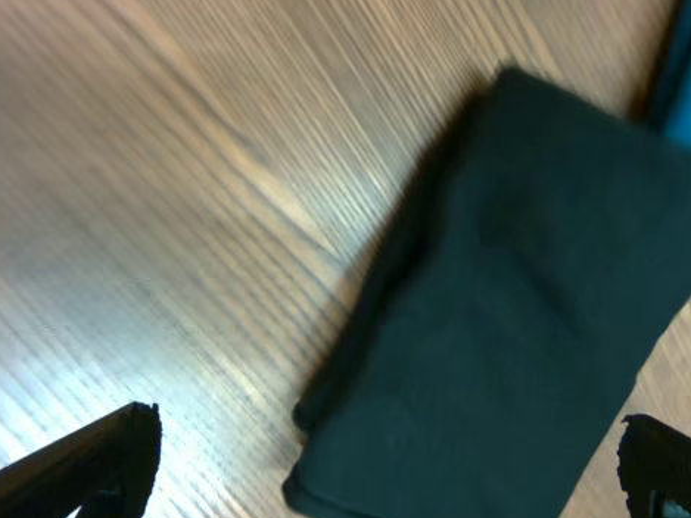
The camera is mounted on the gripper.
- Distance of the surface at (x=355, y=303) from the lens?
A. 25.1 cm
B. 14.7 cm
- A
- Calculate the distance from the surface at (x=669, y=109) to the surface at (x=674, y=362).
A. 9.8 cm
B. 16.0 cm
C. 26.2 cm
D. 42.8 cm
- B
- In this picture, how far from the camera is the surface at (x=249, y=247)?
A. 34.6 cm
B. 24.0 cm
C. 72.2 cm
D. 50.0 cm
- B
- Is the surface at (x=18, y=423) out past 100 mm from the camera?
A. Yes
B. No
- A
